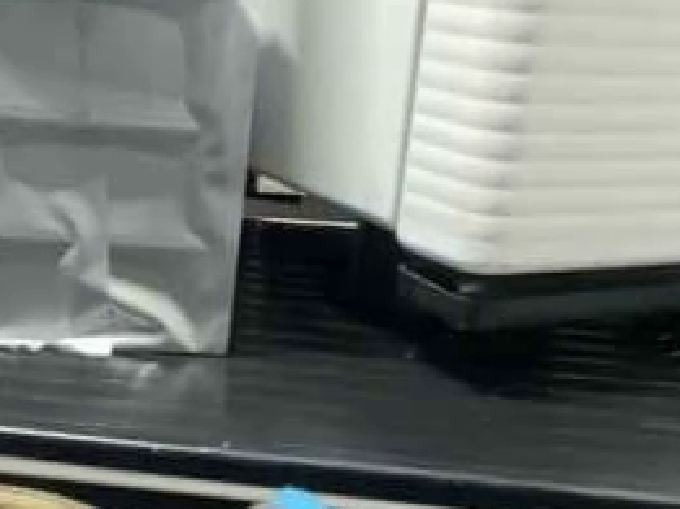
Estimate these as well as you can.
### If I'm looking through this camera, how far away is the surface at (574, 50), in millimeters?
That's 311 millimeters.

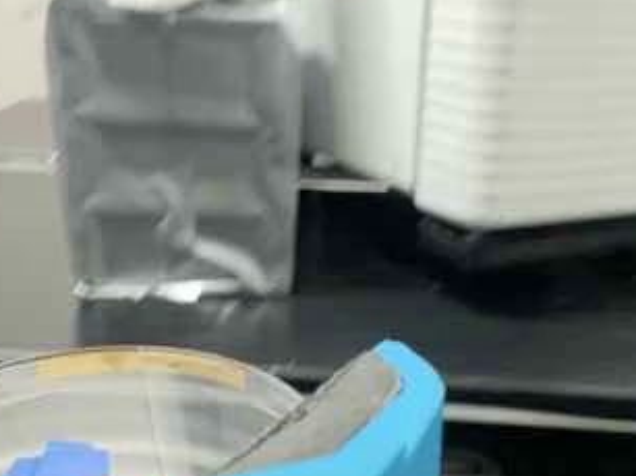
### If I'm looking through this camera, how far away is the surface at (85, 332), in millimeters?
That's 337 millimeters.

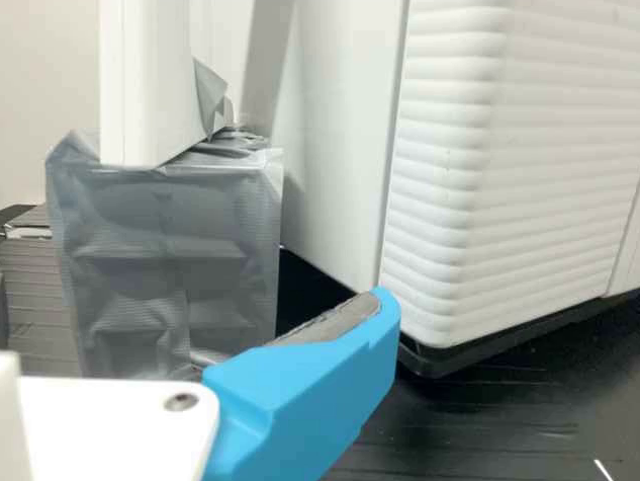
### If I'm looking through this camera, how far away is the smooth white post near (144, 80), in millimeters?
That's 157 millimeters.

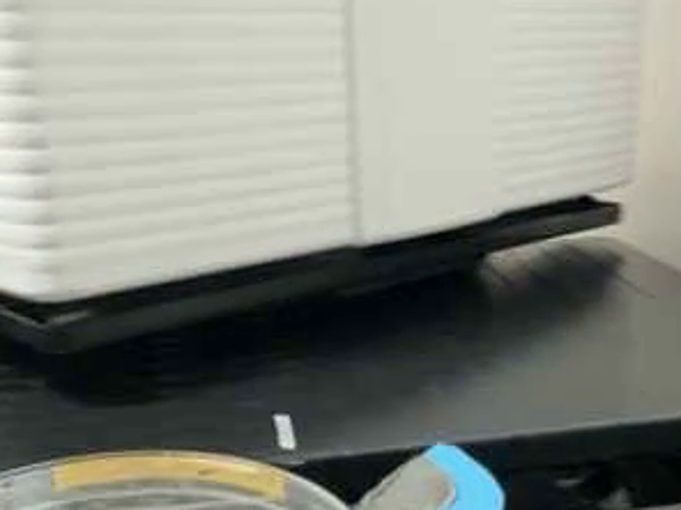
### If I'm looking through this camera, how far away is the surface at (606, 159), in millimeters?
That's 487 millimeters.

